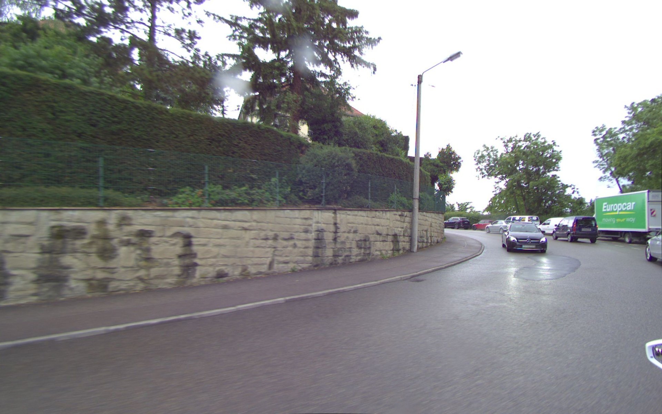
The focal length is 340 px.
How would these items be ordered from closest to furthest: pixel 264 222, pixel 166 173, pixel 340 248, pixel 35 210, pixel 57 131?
pixel 35 210 → pixel 57 131 → pixel 166 173 → pixel 264 222 → pixel 340 248

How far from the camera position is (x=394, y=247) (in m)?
14.4

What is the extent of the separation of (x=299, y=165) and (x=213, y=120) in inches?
115

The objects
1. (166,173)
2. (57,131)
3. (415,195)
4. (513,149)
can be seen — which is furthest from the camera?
(513,149)

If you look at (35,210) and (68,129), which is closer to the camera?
(35,210)

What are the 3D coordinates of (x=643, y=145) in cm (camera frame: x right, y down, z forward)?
(2130, -422, 2333)

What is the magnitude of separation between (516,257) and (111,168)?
1480cm

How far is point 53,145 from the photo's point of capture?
23.2ft

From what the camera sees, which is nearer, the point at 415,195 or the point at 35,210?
the point at 35,210

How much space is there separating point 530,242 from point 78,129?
735 inches

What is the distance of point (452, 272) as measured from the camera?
1024 centimetres

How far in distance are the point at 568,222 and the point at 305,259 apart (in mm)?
22351

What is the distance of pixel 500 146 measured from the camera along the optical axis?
1827 inches

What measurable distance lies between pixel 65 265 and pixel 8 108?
10.4 feet

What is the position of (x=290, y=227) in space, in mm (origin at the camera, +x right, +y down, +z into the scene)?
(-1268, 519, 10082)

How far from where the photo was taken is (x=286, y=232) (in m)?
9.94

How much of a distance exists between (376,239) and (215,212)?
263 inches

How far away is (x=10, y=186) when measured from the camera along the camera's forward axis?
6672 mm

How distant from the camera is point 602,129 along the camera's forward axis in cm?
4043

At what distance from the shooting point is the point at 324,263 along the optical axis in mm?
10936

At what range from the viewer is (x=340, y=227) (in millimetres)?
11592

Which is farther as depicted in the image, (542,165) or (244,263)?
(542,165)

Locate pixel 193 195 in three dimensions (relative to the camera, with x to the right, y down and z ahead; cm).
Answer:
(-353, -35, 860)
